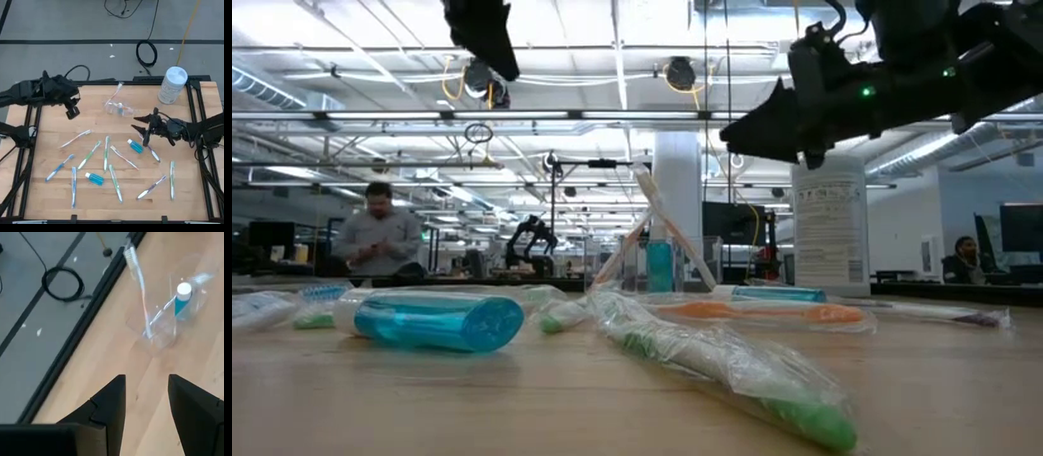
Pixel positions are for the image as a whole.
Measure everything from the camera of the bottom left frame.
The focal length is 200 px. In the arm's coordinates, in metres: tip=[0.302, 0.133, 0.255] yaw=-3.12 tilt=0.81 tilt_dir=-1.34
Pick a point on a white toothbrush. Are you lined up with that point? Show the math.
White toothbrush: pixel (132, 260)
Where the gripper would land if lowered straight down: (165, 420)
Error right in the picture ≈ -0.026 m
Error up in the picture ≈ 0.218 m
Picture right, in the arm's axes = (cos(yaw), sin(yaw)) = (cos(-3.12), sin(-3.12)) = (-1.000, -0.022)
Picture up, in the arm's axes = (-sin(yaw), cos(yaw)) = (0.022, -1.000)
Move = error right × picture right + error up × picture up = -0.026 × (-1.000, -0.022) + 0.218 × (0.022, -1.000) = (0.031, -0.217) m
Target = tip + move = (0.302, 0.133) + (0.031, -0.217) = (0.333, -0.084) m
Distance to move = √(0.031² + (-0.217)²) = 0.219 m
Lined up (within 0.02 m)? 0.219 ≥ 0.02, so no
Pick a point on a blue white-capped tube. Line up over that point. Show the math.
Blue white-capped tube: pixel (182, 299)
Where the gripper would land if lowered straight down: (165, 420)
Error right in the picture ≈ 0.044 m
Error up in the picture ≈ 0.177 m
Picture right, in the arm's axes = (cos(yaw), sin(yaw)) = (cos(-3.12), sin(-3.12)) = (-1.000, -0.022)
Picture up, in the arm's axes = (-sin(yaw), cos(yaw)) = (0.022, -1.000)
Move = error right × picture right + error up × picture up = 0.044 × (-1.000, -0.022) + 0.177 × (0.022, -1.000) = (-0.040, -0.178) m
Target = tip + move = (0.302, 0.133) + (-0.040, -0.178) = (0.262, -0.045) m
Distance to move = √((-0.040)² + (-0.178)²) = 0.182 m
Lined up before moving (within 0.02 m)? 0.182 ≥ 0.02, so no
